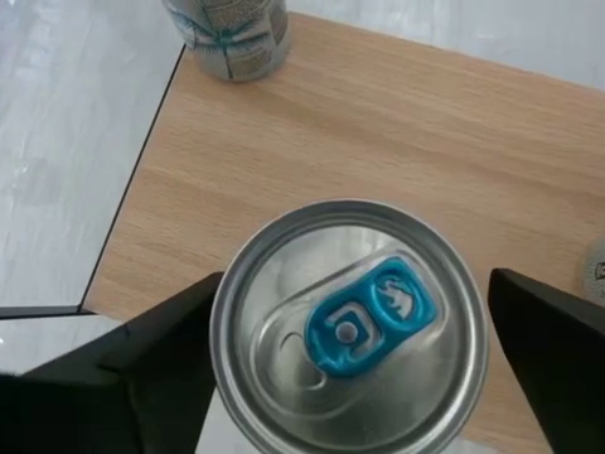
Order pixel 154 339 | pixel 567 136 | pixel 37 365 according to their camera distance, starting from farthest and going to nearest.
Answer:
pixel 37 365 > pixel 567 136 > pixel 154 339

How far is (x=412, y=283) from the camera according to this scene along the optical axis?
8.2 centimetres

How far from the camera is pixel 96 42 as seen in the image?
0.976 feet

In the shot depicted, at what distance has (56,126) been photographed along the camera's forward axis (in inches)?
11.42

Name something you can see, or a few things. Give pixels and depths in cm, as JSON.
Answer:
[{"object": "upright can", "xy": [348, 331], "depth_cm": 8.1}]

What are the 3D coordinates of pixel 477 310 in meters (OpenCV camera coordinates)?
(0.035, 0.017, 0.081)

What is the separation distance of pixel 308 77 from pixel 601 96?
0.529ft

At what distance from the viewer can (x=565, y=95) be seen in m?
0.21

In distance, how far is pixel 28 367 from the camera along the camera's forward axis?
26.7cm

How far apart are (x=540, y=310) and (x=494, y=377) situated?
0.447 feet

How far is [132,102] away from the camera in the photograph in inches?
11.26

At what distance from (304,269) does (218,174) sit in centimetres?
15.3

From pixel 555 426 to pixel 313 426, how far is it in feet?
0.16

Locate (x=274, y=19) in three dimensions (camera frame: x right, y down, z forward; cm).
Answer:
(-1.3, -10.0, 19.6)

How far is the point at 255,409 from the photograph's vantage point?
79 millimetres

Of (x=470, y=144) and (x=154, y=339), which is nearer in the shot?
(x=154, y=339)

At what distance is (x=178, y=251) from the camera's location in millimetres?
223

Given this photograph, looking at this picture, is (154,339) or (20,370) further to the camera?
(20,370)
